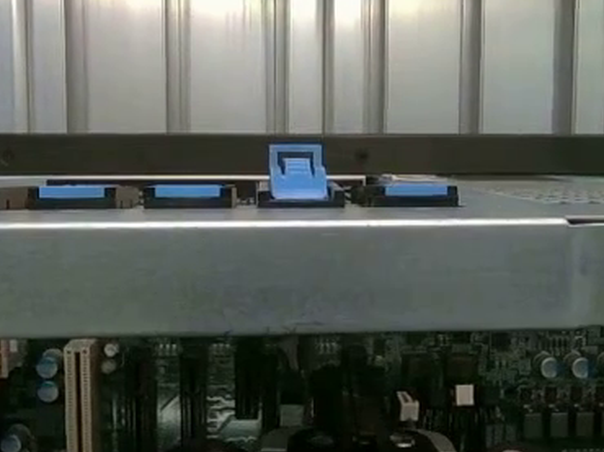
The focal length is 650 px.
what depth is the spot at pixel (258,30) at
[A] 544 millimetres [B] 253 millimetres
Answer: [B]
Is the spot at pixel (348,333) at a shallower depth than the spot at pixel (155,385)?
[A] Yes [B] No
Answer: [A]
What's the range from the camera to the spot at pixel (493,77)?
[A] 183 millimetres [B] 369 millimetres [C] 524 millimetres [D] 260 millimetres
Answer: [D]
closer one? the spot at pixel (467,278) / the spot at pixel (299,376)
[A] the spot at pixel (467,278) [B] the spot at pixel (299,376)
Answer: [A]
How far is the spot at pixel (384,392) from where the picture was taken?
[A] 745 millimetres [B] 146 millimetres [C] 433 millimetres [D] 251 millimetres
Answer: [D]
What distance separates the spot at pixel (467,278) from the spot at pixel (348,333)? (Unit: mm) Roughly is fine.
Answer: 19 millimetres
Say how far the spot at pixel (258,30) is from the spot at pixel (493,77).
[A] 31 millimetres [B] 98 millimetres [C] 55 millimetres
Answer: [B]
